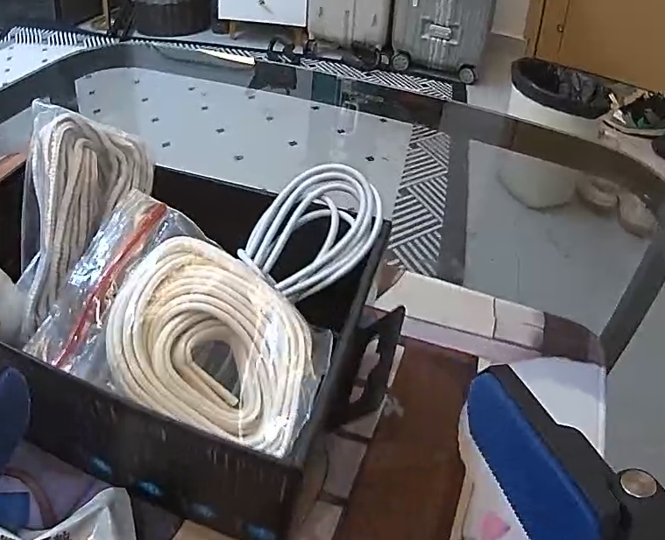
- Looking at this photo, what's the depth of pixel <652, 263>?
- Roughly 374 mm from the viewpoint.
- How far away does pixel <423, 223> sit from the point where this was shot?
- Roughly 374 mm.
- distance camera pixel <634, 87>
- I'd say 2051 mm.
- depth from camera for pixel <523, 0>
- It's 1971 mm away.
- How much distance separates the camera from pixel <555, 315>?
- Roughly 318 mm.
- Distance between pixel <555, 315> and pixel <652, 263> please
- About 131 mm.
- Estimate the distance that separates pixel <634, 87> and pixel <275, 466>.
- Looks like 2516 mm.
